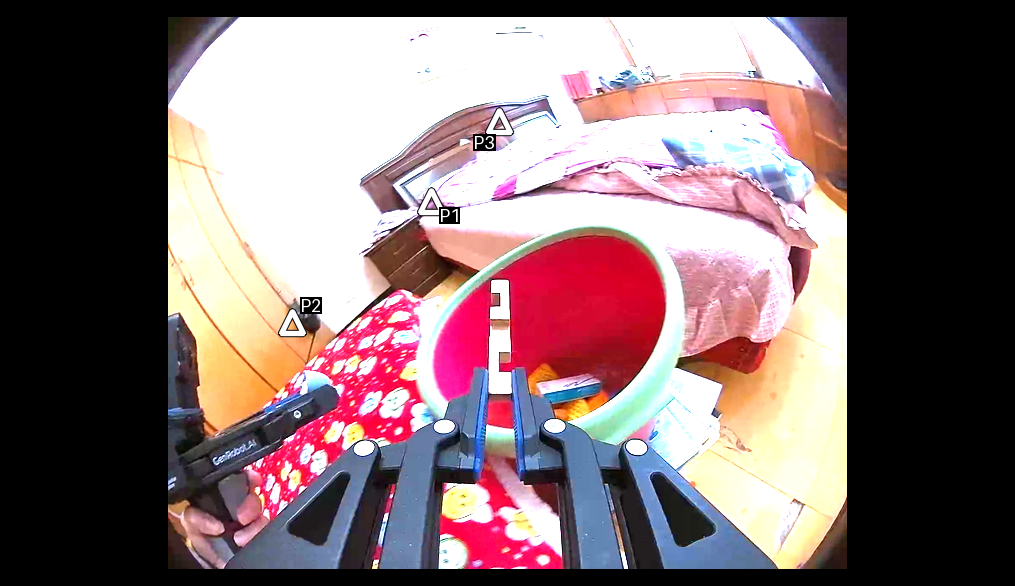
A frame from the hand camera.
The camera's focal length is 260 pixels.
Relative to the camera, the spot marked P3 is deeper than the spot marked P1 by 358 mm.
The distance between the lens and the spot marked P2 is 1230 mm.
